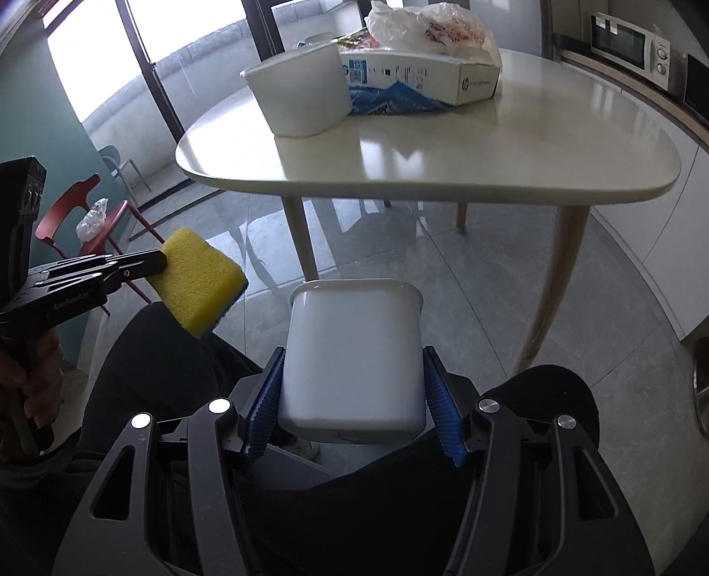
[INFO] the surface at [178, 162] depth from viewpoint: 22.8 cm
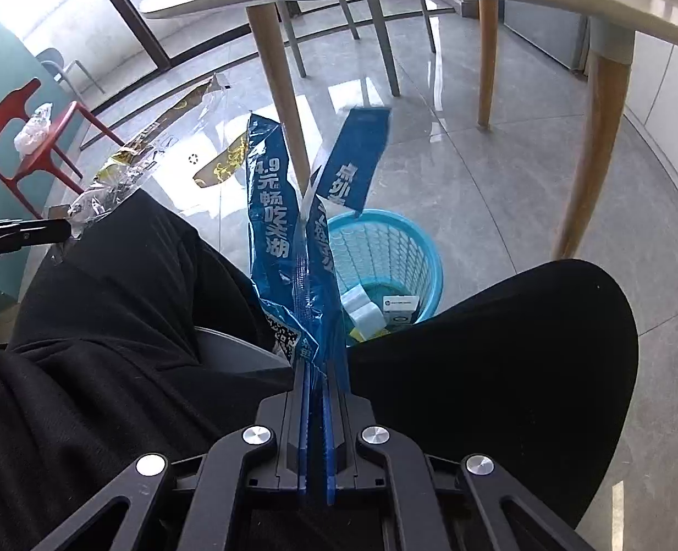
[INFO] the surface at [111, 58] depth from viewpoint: 219.9 cm
